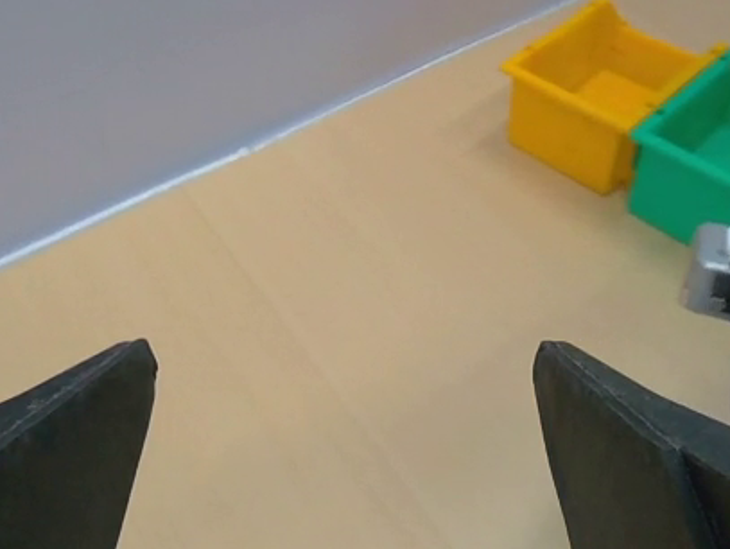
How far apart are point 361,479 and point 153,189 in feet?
1.038

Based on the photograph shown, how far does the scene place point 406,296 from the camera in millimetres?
506

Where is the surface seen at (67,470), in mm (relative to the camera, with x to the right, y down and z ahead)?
(-47, 31, 110)

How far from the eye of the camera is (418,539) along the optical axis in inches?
15.61

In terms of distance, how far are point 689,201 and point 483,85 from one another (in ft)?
0.786

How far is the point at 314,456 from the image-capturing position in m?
0.433

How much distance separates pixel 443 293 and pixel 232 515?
8.23 inches

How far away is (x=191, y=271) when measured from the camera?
535 millimetres

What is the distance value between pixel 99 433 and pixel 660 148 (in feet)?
1.471

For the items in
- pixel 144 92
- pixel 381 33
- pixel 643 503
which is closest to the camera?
pixel 643 503

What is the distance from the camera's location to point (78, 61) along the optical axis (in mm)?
495

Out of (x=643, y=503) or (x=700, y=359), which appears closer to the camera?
(x=643, y=503)

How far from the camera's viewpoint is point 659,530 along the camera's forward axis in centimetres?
8.9

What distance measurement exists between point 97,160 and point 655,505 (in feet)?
1.771

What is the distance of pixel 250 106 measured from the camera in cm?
60.4

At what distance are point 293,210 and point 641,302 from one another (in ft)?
0.897

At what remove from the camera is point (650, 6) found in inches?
28.55

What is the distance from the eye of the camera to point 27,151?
1.694 feet

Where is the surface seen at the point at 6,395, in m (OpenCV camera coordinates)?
(-0.244, 0.082, 0.475)

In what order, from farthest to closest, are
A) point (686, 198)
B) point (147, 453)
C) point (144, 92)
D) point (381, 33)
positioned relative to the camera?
point (381, 33), point (144, 92), point (686, 198), point (147, 453)

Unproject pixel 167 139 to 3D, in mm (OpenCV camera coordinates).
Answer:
(-162, -111, 577)

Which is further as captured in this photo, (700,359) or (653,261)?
(653,261)
